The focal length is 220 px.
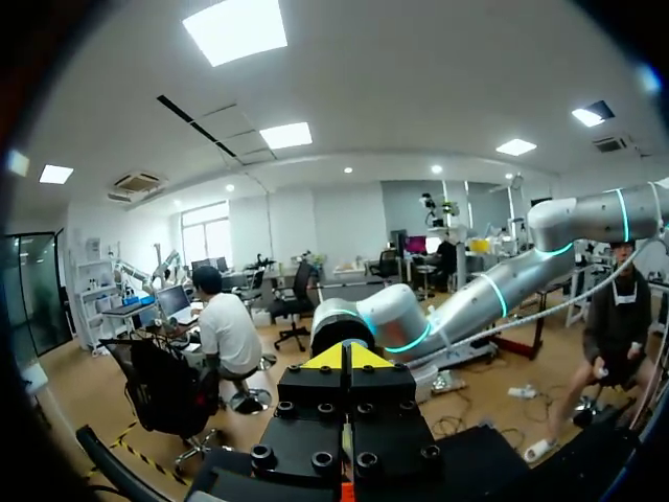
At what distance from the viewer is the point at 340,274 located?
130.01 inches

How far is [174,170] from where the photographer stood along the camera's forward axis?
2.459m

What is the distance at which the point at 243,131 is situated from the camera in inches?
81.59

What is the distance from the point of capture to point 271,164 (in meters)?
3.134

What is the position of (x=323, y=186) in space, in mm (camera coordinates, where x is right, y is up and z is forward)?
(-494, 1722, 4873)

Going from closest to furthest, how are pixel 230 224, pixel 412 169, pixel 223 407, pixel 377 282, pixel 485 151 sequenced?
pixel 223 407 → pixel 377 282 → pixel 485 151 → pixel 412 169 → pixel 230 224

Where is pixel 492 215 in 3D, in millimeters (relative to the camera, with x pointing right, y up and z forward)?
(4143, 1288, 5144)

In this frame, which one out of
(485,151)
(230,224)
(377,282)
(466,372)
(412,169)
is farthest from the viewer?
(230,224)

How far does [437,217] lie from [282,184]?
3.467 metres

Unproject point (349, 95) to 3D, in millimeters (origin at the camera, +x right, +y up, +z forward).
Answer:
(45, 1635, 1738)

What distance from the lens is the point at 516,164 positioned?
3.361m

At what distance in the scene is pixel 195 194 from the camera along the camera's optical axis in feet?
11.700

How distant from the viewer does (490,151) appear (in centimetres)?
300.8

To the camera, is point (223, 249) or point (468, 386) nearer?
point (468, 386)

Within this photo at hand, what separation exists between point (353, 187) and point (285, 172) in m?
1.839

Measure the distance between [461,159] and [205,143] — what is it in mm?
4118

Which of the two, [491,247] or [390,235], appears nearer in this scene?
[491,247]

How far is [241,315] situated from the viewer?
138.2cm

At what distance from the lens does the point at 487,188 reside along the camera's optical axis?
16.681ft

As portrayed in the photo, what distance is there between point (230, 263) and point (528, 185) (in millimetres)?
7928

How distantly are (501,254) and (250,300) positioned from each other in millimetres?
4084

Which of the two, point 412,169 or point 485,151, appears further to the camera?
point 412,169

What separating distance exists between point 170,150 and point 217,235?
10.577ft
